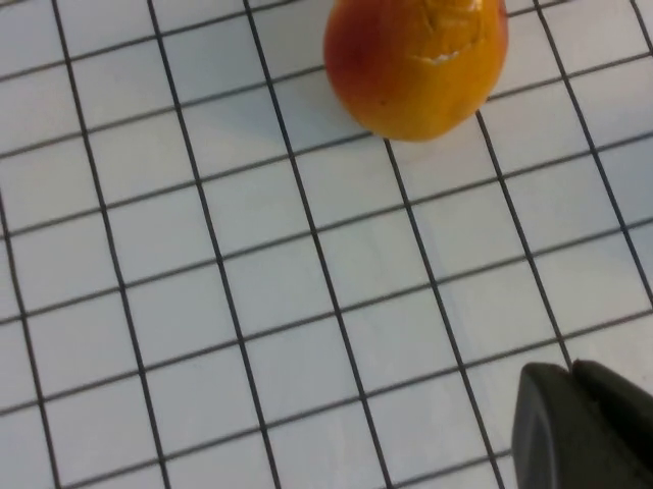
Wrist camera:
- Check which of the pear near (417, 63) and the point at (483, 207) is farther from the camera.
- The point at (483, 207)
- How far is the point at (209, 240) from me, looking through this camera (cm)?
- 33.7 centimetres
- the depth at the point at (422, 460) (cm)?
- 30.8 centimetres
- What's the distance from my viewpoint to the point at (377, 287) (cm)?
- 32.9 centimetres
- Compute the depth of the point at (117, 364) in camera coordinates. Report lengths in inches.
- 12.7 inches
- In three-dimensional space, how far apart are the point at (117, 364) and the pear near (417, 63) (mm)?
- 210 millimetres
